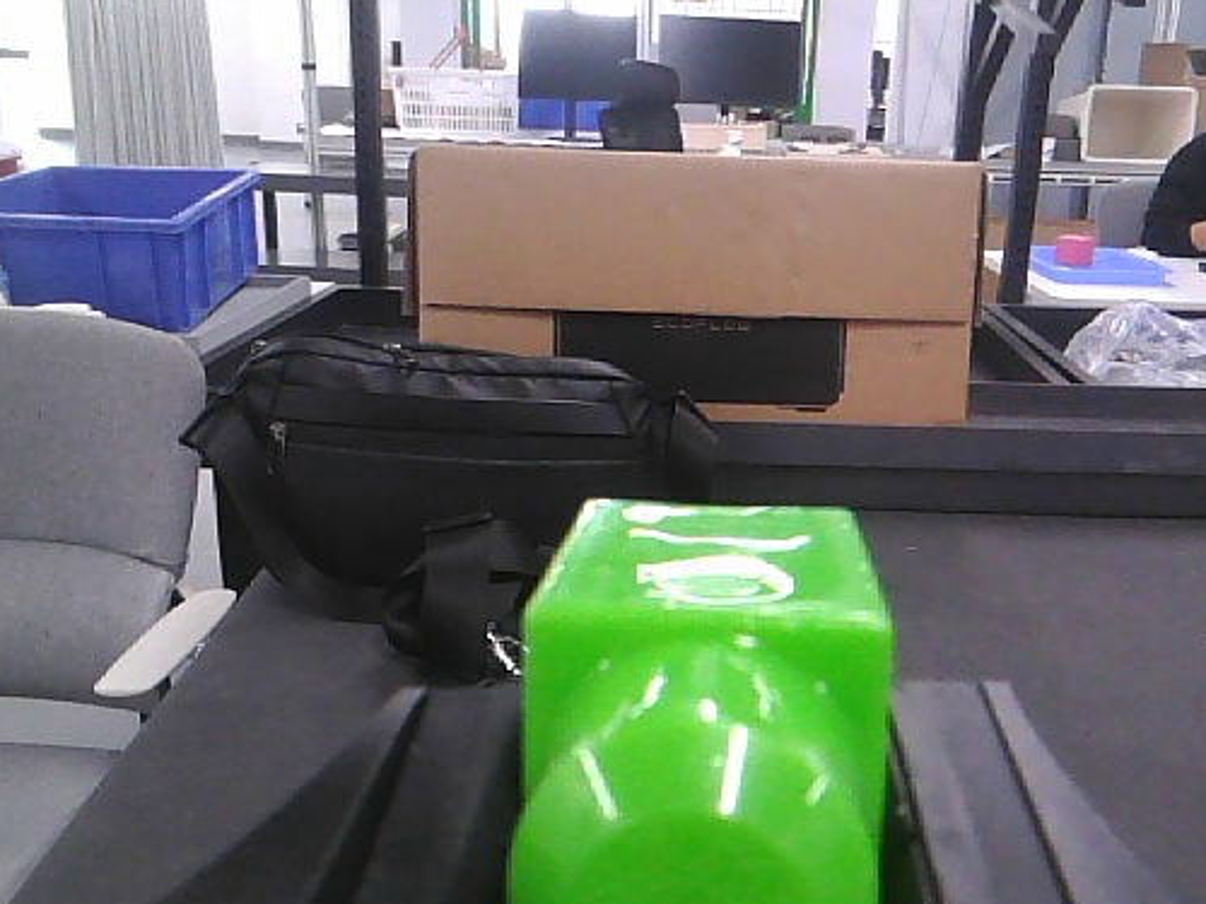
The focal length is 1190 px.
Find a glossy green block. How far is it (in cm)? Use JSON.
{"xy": [705, 625], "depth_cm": 9.1}
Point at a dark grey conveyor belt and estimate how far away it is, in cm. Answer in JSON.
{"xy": [1192, 671], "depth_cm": 76.2}
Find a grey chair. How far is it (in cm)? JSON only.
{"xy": [47, 526], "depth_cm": 119.6}
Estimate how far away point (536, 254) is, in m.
0.993
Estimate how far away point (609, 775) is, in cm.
8.3
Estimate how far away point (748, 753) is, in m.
0.083
